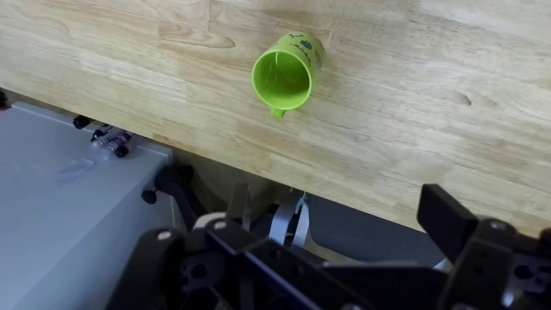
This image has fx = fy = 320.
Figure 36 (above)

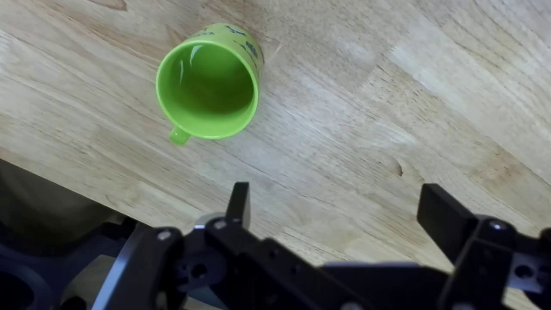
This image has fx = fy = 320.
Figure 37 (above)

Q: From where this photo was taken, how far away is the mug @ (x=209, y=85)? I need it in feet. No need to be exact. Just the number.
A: 1
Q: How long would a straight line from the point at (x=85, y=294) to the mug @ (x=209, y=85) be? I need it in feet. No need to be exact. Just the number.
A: 6
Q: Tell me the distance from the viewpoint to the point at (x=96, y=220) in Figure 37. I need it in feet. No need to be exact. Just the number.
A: 5
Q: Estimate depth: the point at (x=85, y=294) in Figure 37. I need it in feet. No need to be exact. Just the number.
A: 5
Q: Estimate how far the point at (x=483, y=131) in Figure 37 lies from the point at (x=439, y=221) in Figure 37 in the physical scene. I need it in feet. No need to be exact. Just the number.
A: 1
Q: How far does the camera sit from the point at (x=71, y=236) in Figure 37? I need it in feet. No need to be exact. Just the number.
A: 5
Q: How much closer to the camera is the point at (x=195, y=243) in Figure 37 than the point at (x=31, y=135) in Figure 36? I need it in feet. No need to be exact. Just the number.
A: 5
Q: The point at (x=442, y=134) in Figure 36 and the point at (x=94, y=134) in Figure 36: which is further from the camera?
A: point at (x=94, y=134) in Figure 36
